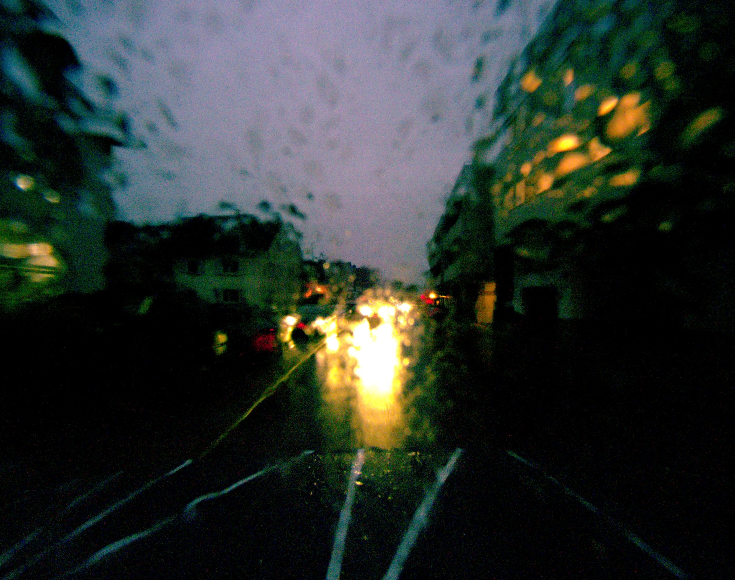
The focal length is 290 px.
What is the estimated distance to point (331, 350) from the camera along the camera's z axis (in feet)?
34.1

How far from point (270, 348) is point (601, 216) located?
992 cm

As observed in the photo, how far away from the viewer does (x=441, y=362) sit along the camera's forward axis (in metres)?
8.25

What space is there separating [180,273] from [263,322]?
74.8ft

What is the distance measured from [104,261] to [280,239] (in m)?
18.0

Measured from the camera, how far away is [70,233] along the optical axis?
8.60 metres

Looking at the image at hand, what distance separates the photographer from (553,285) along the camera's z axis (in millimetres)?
11119

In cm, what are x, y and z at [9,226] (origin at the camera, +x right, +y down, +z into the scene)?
(-882, -155, 703)

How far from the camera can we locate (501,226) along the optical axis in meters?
13.5

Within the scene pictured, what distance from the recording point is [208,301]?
80.1 feet

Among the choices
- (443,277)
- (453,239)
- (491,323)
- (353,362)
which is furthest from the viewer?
(443,277)

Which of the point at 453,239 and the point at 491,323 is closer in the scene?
the point at 491,323

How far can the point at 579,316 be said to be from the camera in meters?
10.1

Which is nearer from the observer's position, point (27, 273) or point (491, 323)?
point (27, 273)

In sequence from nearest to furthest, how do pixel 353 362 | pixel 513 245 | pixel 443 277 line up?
pixel 353 362 → pixel 513 245 → pixel 443 277

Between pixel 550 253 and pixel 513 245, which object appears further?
pixel 513 245

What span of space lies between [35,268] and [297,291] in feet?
76.3

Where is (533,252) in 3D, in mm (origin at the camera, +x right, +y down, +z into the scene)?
(6951, -1555, 12425)

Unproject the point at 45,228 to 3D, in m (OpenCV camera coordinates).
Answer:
(-8.86, -1.67, 7.87)

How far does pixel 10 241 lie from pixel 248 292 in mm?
16929

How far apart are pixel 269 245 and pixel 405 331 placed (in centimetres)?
1402

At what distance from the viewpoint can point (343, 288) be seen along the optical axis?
48.4m

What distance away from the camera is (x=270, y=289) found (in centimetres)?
2532
